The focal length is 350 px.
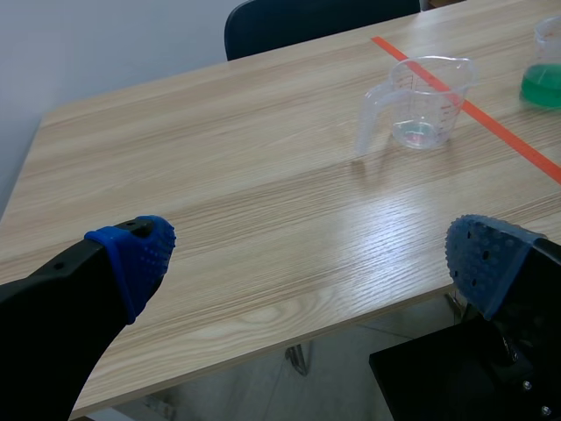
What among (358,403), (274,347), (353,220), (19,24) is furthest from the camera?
(358,403)

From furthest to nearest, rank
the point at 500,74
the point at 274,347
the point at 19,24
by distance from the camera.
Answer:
1. the point at 19,24
2. the point at 500,74
3. the point at 274,347

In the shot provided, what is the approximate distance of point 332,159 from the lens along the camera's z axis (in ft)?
1.469

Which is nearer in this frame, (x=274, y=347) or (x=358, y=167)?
(x=274, y=347)

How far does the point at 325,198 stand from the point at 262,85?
0.307m

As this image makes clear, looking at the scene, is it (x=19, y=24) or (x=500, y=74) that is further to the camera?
(x=19, y=24)

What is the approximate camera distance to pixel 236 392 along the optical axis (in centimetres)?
96.5

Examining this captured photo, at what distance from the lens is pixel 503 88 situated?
50.6 cm

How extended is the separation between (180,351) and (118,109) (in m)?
0.492

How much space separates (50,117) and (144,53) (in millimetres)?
246

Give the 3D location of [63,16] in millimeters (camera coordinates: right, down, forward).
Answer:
(-399, -366, 618)

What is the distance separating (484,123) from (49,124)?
711 mm

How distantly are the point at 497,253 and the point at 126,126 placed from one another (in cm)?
60.5

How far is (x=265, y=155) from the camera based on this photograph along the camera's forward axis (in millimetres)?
471

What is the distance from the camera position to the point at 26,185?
49.7 centimetres

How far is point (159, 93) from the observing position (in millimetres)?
641

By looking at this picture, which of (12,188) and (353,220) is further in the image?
(12,188)

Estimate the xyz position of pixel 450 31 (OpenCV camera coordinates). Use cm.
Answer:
(32.3, -36.0, 65.7)

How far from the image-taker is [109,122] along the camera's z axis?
1.936 feet

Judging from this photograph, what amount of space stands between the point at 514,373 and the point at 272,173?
0.412 metres

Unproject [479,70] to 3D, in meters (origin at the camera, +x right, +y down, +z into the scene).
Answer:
(0.316, -0.236, 0.547)

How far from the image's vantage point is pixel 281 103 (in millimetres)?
557

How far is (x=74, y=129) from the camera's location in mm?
592
